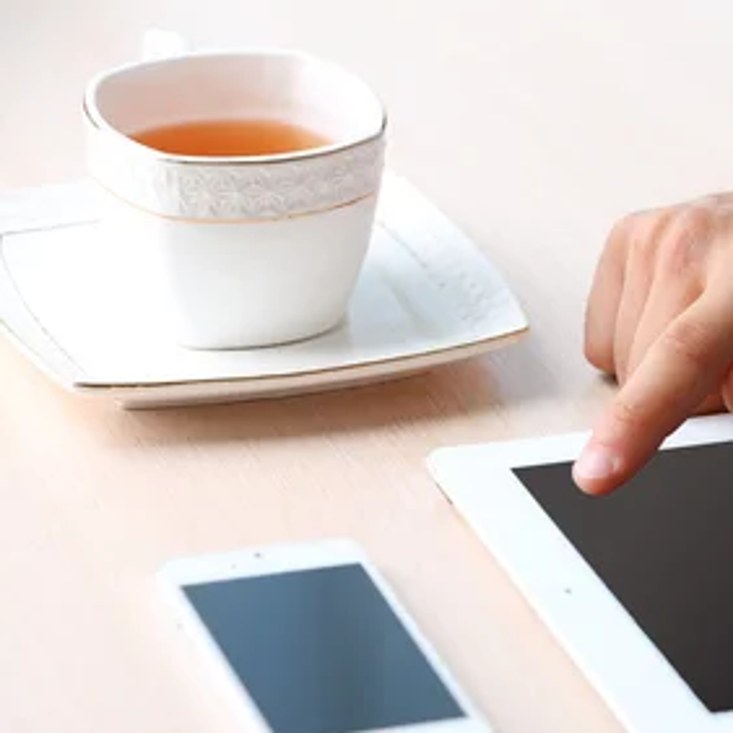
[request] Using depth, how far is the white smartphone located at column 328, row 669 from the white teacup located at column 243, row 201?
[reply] 160 mm.
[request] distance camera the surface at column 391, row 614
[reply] 936 mm.
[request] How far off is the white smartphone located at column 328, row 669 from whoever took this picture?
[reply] 911 mm.
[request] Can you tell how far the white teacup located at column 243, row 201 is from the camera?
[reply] 994 mm.
